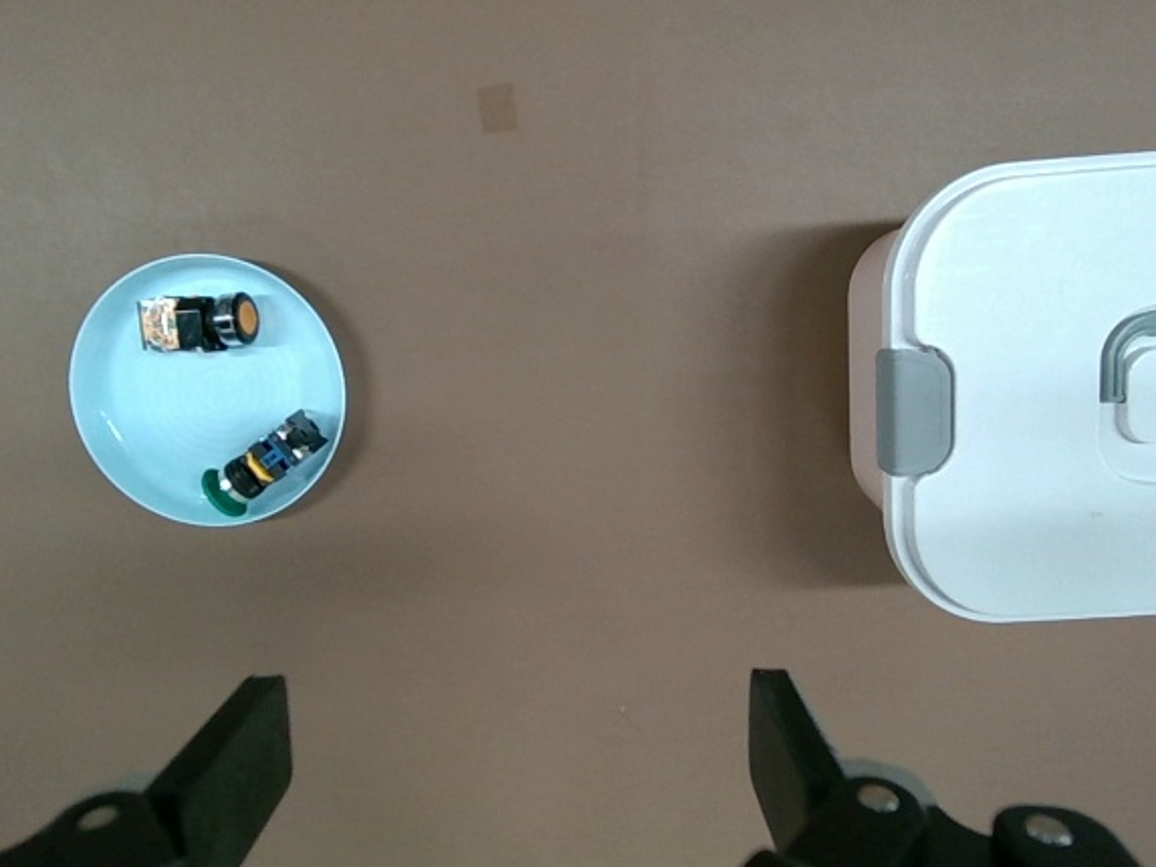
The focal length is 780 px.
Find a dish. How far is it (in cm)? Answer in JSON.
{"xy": [113, 428], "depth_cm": 53.8}
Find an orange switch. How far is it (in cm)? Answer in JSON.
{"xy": [206, 323], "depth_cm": 50.5}
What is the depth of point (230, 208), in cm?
52.4
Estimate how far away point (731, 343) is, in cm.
54.0
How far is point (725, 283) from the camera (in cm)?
53.3
